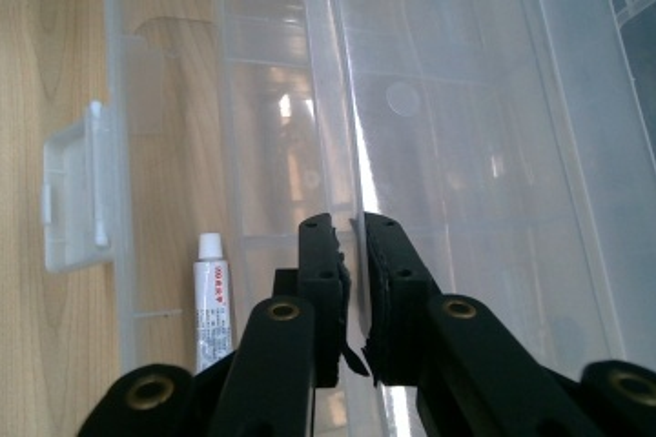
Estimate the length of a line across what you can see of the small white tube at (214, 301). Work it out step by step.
Physical size ~ 1.9 cm
Endpoints: (196, 302), (229, 301)
Size in pixels = sqrt((229 - 196)**2 + (302 - 301)**2) = 33 px
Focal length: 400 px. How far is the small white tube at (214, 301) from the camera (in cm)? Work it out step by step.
Depth = focal length * physical size / size in pixels = 400 * 1.9 / 33 = 23.0 cm
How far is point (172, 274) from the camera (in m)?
0.253
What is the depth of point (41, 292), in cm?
22.6
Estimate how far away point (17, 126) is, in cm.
24.1
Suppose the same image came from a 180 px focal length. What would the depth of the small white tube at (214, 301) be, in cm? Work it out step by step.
Depth = focal length * physical size / size in pixels = 180 * 1.9 / 33 = 10.4 cm
